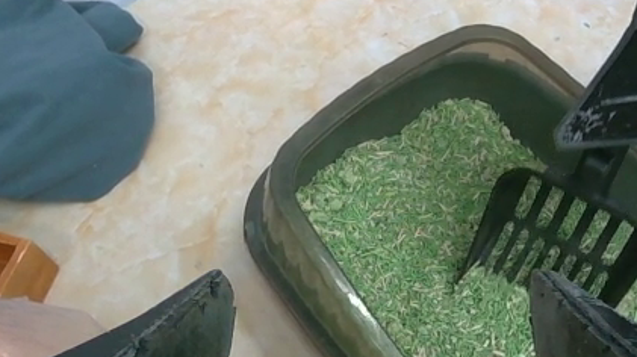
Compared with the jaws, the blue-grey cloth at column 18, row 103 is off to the left.
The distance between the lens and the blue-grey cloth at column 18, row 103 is 41.7 cm.
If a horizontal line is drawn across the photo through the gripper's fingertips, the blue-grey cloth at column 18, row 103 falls above it.
